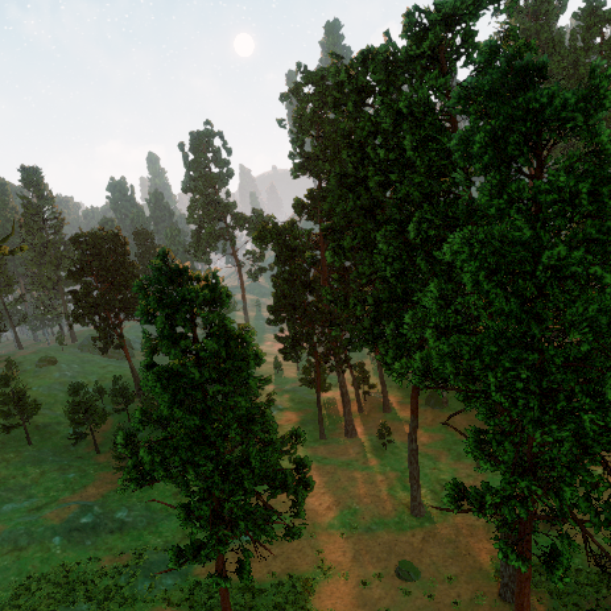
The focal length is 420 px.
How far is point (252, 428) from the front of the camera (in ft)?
56.6

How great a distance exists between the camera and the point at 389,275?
2402 centimetres

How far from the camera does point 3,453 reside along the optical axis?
144 ft

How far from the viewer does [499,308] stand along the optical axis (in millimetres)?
13288

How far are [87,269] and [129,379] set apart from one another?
19960 mm

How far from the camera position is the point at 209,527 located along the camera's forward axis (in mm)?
18044

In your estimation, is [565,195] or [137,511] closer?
[565,195]

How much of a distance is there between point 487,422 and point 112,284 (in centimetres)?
5227

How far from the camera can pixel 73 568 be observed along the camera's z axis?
29.7 m

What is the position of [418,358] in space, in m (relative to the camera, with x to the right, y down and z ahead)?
(4.61, 2.18, 17.24)

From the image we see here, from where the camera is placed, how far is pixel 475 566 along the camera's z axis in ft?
101

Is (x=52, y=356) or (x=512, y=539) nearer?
(x=512, y=539)

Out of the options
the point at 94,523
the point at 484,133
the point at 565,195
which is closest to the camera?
the point at 565,195

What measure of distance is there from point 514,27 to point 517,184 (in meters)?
13.5

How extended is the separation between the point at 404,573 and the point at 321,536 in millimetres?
7377

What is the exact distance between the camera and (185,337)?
1726cm

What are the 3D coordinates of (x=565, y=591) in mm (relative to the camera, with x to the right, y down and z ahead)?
(17280, 19092, 27708)

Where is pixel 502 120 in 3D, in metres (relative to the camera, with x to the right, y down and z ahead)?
(6.21, -5.81, 13.83)

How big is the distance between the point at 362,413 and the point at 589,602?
3276 centimetres

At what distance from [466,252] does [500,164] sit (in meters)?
2.93

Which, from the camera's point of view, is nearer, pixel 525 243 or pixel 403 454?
pixel 525 243

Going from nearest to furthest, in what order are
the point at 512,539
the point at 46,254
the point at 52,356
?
the point at 512,539
the point at 52,356
the point at 46,254

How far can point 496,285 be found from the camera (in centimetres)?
1330
